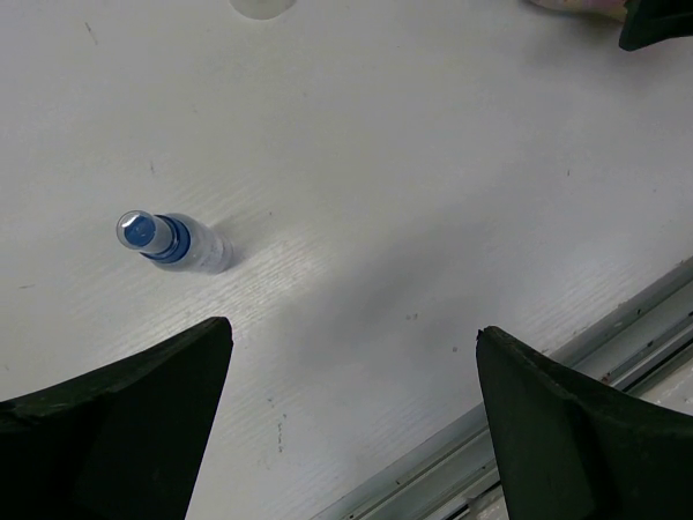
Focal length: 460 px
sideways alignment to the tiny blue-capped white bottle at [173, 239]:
left 0.087 m
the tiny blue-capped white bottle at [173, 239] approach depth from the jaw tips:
0.068 m
